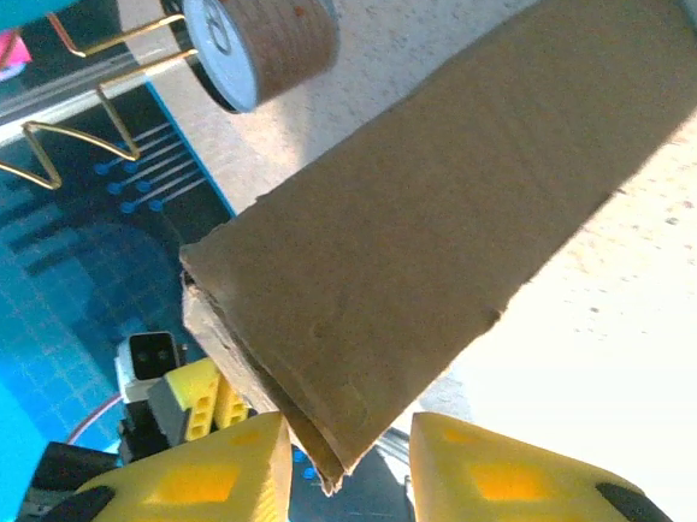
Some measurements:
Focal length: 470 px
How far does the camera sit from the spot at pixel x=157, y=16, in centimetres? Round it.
53 cm, roughly.
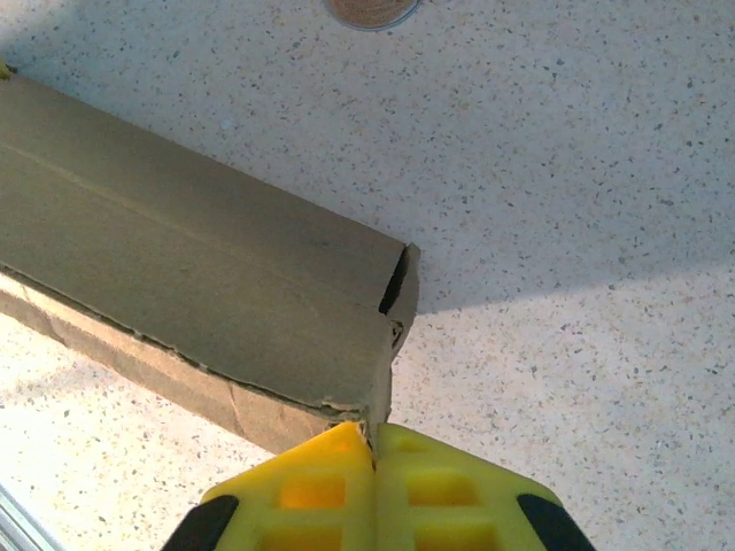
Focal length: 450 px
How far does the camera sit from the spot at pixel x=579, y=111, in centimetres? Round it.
28 cm, roughly.
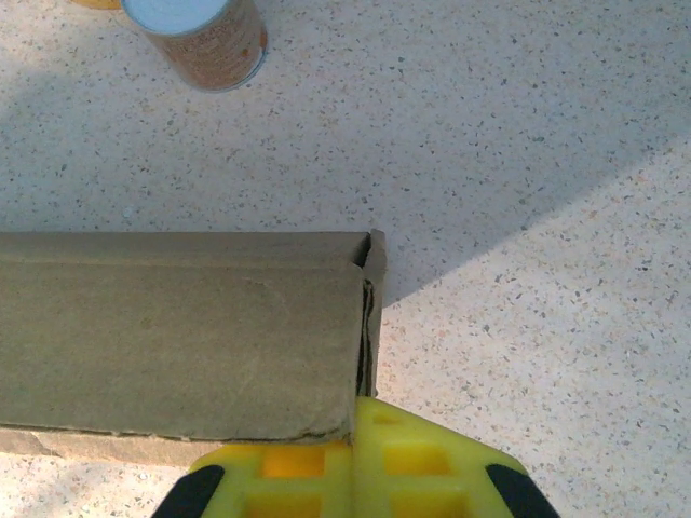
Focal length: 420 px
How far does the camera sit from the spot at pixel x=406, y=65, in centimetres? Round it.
29 cm, roughly.
